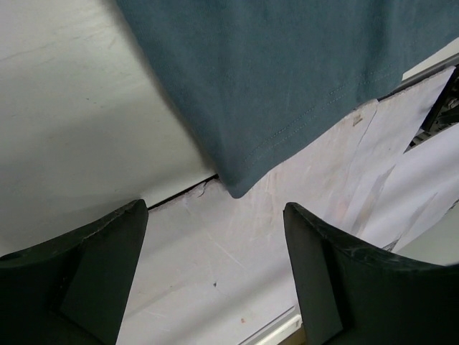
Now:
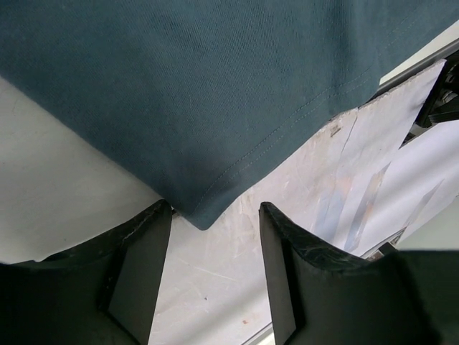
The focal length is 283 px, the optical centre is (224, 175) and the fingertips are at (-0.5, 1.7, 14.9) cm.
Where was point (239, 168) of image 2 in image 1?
[275, 141]
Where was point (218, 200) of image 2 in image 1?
[254, 170]
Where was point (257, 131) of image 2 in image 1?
[295, 108]
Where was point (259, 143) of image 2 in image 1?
[295, 119]
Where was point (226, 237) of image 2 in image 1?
[249, 216]
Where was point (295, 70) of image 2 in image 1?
[335, 53]
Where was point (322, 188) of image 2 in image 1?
[335, 180]
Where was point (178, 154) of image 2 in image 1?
[229, 117]
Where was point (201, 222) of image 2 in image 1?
[236, 190]
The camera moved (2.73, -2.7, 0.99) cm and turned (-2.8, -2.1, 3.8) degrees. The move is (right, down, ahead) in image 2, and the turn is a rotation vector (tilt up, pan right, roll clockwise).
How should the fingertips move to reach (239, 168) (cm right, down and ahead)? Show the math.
In image 1: (275, 141)
Lens distortion: small
Corrected for the turn = (275, 141) rotated by (2.8, 2.1, -3.8) degrees = (283, 123)
Parallax in y = 123 - 168 = -45 px
Pixels from centre = 123 - 175 = -52 px
Depth = (focal length * move down - pixels from centre * move ahead) / parallax = (283 * (-2.7) - (-52) * 0.99) / (-45) = (-764.1 - (-51.48)) / (-45) = -712.62 / (-45) = 15.8 cm
Right of the camera = (x - centre x) * depth / focal length = (239 - 224) * 15.8 / 283 = 0.8 cm
Down from the camera = (y - centre y) * depth / focal length = (168 - 175) * 15.8 / 283 = -0.4 cm
Offset = (right, down, depth) - fingertips = (0.8, -0.4, 15.8) - (-0.5, 1.7, 14.9) = (1.3, -2.1, 0.9) cm
Between the fingers? no
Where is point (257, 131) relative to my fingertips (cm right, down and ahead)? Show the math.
In image 1: (295, 108)
Lens distortion: small
Corrected for the turn = (295, 108) rotated by (2.8, 2.1, -3.8) degrees = (302, 87)
Parallax in x = 302 - 257 = 45 px
Pixels from centre = 302 - 224 = 78 px
Depth = (focal length * move right - pixels from centre * move ahead) / parallax = (283 * 2.73 - 78 * 0.99) / 45 = (772.59 - 77.22) / 45 = 695.37 / 45 = 15.5 cm
Right of the camera = (x - centre x) * depth / focal length = (257 - 224) * 15.5 / 283 = 1.8 cm
Down from the camera = (y - centre y) * depth / focal length = (131 - 175) * 15.5 / 283 = -2.4 cm
Offset = (right, down, depth) - fingertips = (1.8, -2.4, 15.5) - (-0.5, 1.7, 14.9) = (2.3, -4.1, 0.6) cm
Between the fingers? no
